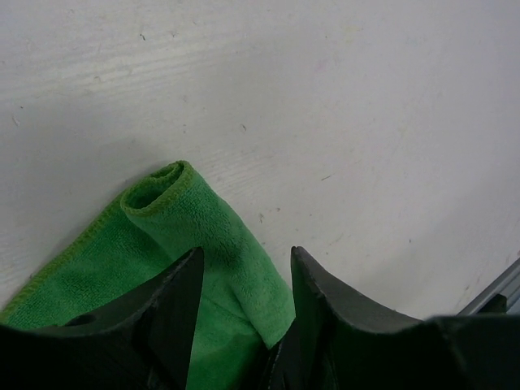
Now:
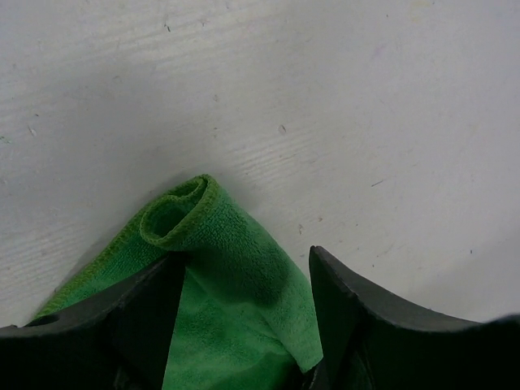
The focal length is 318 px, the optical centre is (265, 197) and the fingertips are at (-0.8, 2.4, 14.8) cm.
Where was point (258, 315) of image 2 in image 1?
[228, 289]
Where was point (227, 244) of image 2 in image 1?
[203, 214]
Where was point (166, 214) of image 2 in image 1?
[143, 196]
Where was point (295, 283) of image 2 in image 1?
[259, 257]
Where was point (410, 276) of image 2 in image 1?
[360, 263]
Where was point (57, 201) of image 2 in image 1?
[37, 188]
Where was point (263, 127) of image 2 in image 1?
[226, 125]
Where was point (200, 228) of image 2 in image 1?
[181, 199]
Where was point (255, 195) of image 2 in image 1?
[220, 186]
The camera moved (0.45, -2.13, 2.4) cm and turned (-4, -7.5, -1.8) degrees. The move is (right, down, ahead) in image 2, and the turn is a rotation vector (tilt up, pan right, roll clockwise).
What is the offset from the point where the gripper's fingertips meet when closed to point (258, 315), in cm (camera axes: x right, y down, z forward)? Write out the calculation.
Same point in image 1: (228, 289)
Lens distortion: small
With the camera's turn undone = (228, 289) rotated by (4, 7.5, 1.8) degrees = (268, 264)
Parallax in y = 264 - 315 = -51 px
Pixels from centre = 264 - 197 = 67 px
Depth = (focal length * move down - pixels from centre * move ahead) / parallax = (318 * (-2.13) - 67 * 2.4) / (-51) = (-677.34 - 160.8) / (-51) = -838.14 / (-51) = 16.4 cm
Right of the camera = (x - centre x) * depth / focal length = (258 - 265) * 16.4 / 318 = -0.4 cm
Down from the camera = (y - centre y) * depth / focal length = (315 - 197) * 16.4 / 318 = 6.1 cm
Offset = (right, down, depth) - fingertips = (-0.4, 6.1, 16.4) - (-0.8, 2.4, 14.8) = (0.4, 3.7, 1.6) cm
Is that point where the fingertips would close? no
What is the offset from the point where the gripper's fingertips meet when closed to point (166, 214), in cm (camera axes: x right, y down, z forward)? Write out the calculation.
Same point in image 1: (143, 196)
Lens distortion: small
With the camera's turn undone = (143, 196) rotated by (4, 7.5, 1.8) degrees = (189, 171)
Parallax in y = 171 - 214 = -43 px
Pixels from centre = 171 - 197 = -26 px
Depth = (focal length * move down - pixels from centre * move ahead) / parallax = (318 * (-2.13) - (-26) * 2.4) / (-43) = (-677.34 - (-62.4)) / (-43) = -614.94 / (-43) = 14.3 cm
Right of the camera = (x - centre x) * depth / focal length = (166 - 265) * 14.3 / 318 = -4.5 cm
Down from the camera = (y - centre y) * depth / focal length = (214 - 197) * 14.3 / 318 = 0.8 cm
Offset = (right, down, depth) - fingertips = (-4.5, 0.8, 14.3) - (-0.8, 2.4, 14.8) = (-3.7, -1.6, -0.5) cm
Is that point where the fingertips would close? maybe
